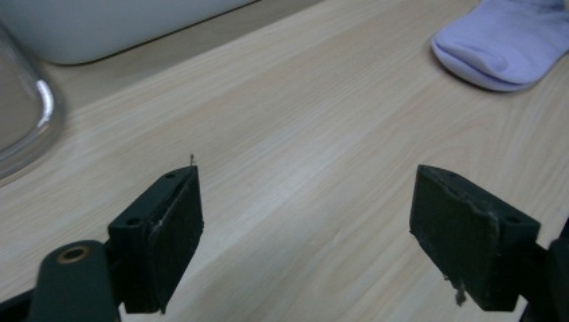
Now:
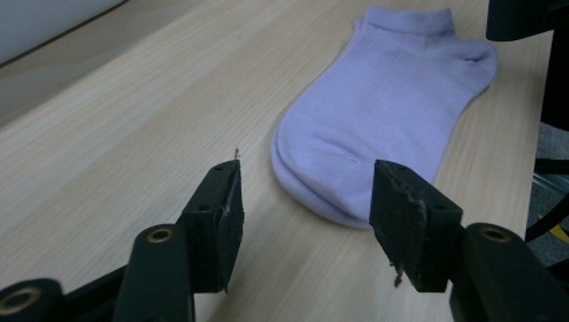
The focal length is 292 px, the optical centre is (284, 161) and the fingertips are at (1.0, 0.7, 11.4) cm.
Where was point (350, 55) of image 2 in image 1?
[479, 11]
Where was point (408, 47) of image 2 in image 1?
[525, 10]
